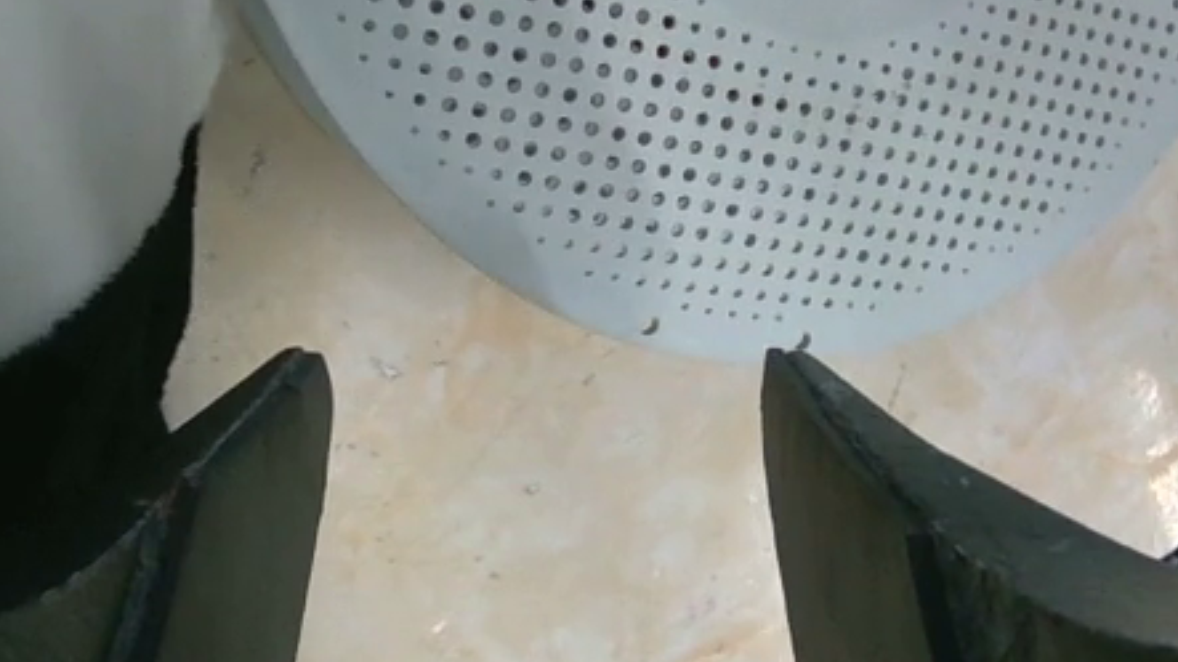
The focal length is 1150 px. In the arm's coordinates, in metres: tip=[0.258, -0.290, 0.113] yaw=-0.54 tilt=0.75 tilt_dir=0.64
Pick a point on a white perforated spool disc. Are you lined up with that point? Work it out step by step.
White perforated spool disc: at (764, 134)
Spot straight below the gripper: (386, 236)
Gap right in the picture ≈ 0.049 m
Gap up in the picture ≈ 0.027 m
Picture right, in the arm's axes = (cos(yaw), sin(yaw)) = (cos(-0.54), sin(-0.54)) = (0.858, -0.514)
Picture up, in the arm's axes = (-sin(yaw), cos(yaw)) = (0.514, 0.858)
Move = gap right × picture right + gap up × picture up = 0.049 × (0.858, -0.514) + 0.027 × (0.514, 0.858) = (0.056, -0.002) m
New position = tip + move = (0.258, -0.290) + (0.056, -0.002) = (0.314, -0.292) m
Length of the move = √(0.056² + (-0.002)²) = 0.056 m
Lined up (within 0.02 m)? 0.056 ≥ 0.02, so no
